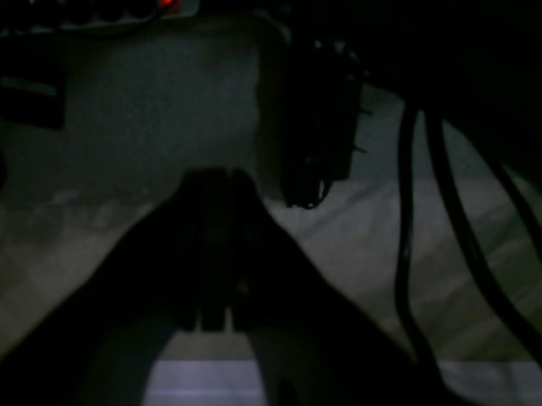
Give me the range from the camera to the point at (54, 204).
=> 76.2 centimetres
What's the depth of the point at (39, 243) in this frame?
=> 81.3 centimetres
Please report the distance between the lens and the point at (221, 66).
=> 64.8 centimetres
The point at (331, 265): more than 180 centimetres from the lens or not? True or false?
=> false
